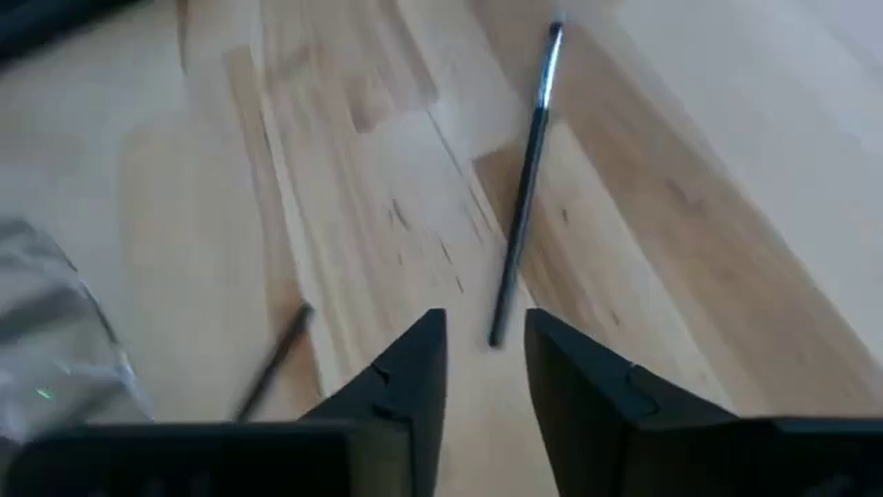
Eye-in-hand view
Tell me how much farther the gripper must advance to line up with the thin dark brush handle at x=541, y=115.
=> 102 mm.
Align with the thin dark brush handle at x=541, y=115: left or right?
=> Right.
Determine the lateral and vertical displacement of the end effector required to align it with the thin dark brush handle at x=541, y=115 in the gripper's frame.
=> 28 mm right, 42 mm up.
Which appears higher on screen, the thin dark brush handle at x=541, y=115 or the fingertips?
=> The thin dark brush handle at x=541, y=115.
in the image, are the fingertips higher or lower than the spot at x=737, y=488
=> Higher.
